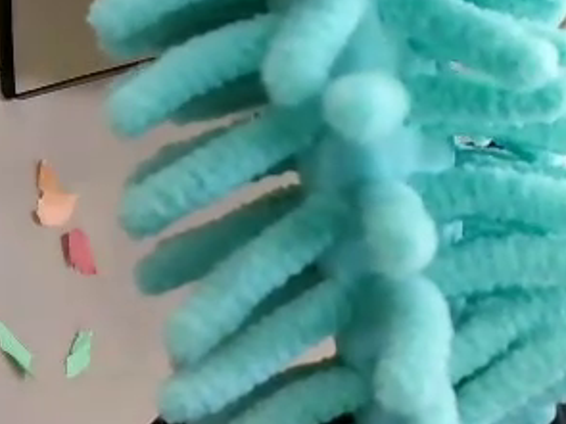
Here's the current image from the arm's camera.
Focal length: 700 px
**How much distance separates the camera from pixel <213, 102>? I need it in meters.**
0.080 m.

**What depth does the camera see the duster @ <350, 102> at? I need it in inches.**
2.9 in.

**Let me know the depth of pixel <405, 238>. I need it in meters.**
0.076 m.

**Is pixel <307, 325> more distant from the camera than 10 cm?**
No.

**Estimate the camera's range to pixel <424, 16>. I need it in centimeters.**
7.5 cm.

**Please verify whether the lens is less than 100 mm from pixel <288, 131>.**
Yes.

